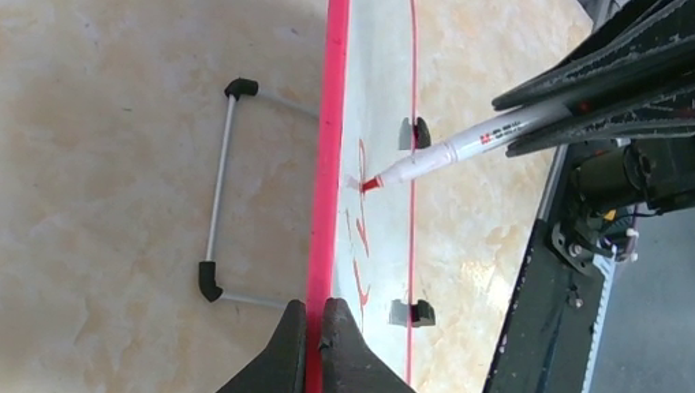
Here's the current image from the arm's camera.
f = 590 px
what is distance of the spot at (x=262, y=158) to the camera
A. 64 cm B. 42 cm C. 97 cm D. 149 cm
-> B
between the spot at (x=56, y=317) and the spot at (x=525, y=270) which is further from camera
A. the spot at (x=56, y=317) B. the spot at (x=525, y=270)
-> B
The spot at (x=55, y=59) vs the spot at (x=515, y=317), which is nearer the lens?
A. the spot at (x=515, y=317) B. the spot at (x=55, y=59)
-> B
